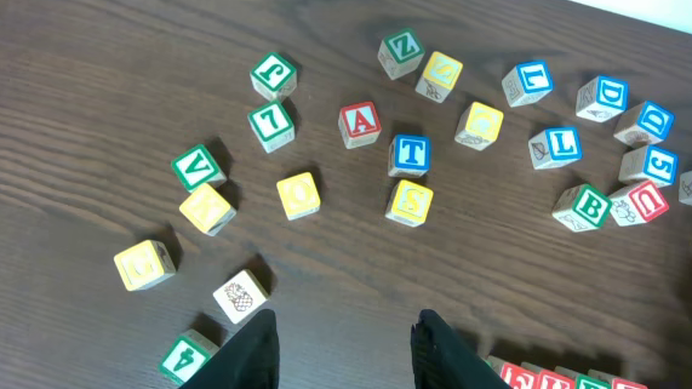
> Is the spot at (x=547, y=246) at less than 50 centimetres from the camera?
yes
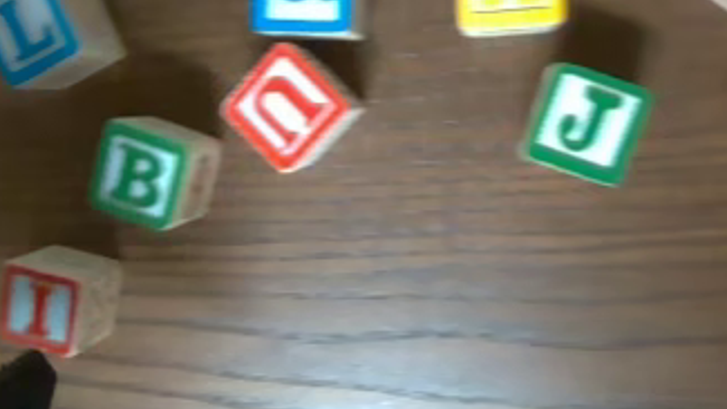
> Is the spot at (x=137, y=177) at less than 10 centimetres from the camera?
no
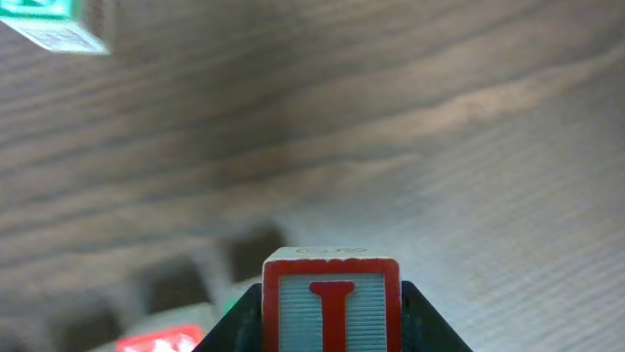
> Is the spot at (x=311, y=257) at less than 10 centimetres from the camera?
yes
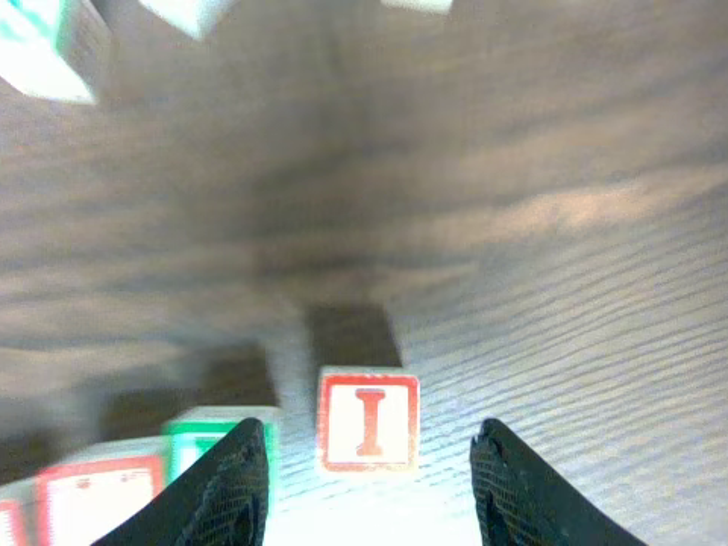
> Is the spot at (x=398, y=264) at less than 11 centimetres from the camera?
no
